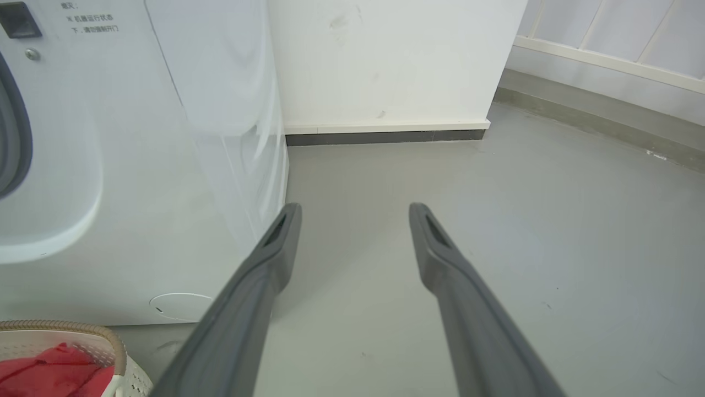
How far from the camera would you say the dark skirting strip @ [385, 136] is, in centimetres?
93.7 cm.
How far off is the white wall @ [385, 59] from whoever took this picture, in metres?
0.778 m.
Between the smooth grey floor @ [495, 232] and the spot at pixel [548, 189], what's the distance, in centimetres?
27.7 cm.
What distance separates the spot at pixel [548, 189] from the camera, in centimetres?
79.2 cm.
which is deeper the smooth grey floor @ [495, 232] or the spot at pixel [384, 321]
The smooth grey floor @ [495, 232].
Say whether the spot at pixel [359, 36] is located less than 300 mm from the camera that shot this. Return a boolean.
False
